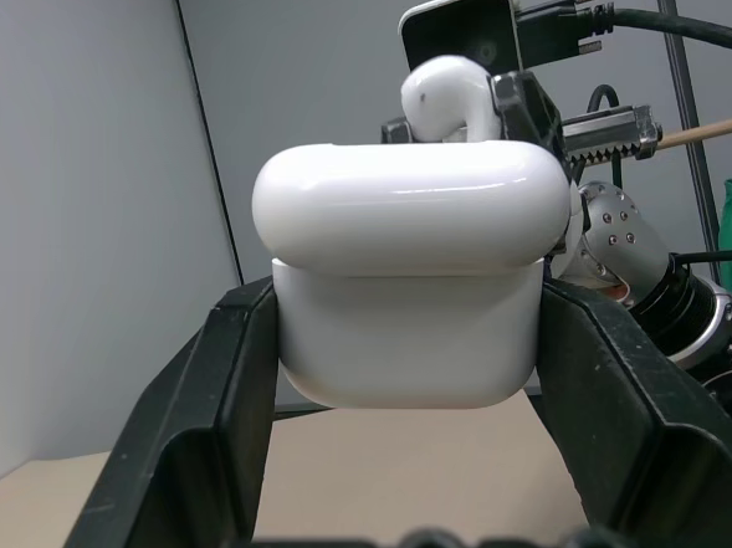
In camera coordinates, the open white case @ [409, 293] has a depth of 9 cm.
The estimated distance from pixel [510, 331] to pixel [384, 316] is 2 cm.
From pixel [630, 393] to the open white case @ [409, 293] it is 4 cm.
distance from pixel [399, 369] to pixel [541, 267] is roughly 3 cm
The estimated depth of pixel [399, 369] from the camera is 9 cm.
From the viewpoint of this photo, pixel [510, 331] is 9 cm away.
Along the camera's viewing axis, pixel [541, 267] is 9 cm out.
